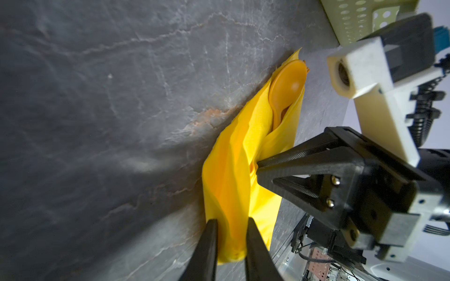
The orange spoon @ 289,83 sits 14.8 cm from the camera.
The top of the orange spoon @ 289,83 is 1.9 cm above the table.
